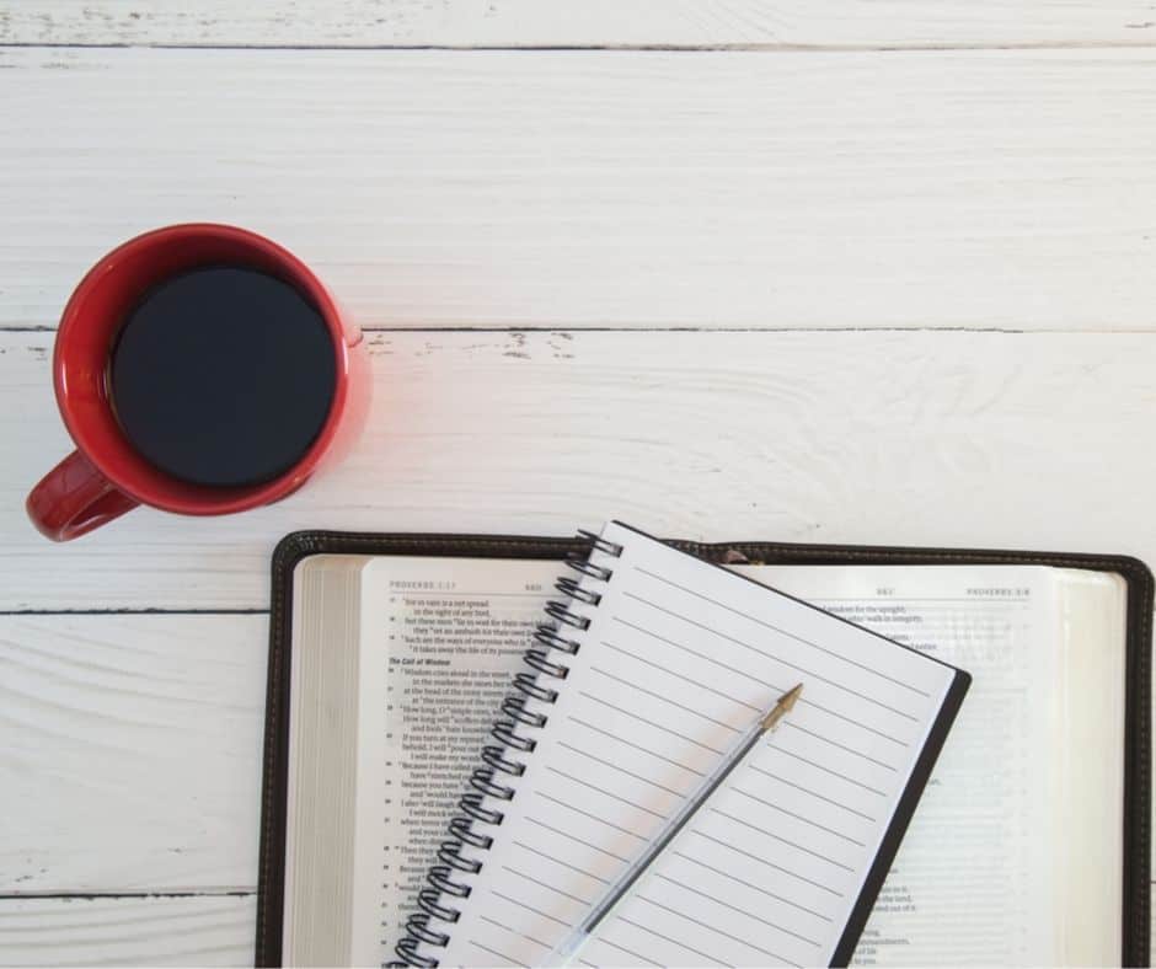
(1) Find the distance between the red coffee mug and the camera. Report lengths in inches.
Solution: approximately 19.1 inches
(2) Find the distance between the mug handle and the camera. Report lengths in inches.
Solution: approximately 18.9 inches
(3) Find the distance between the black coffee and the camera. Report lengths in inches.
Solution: approximately 19.9 inches
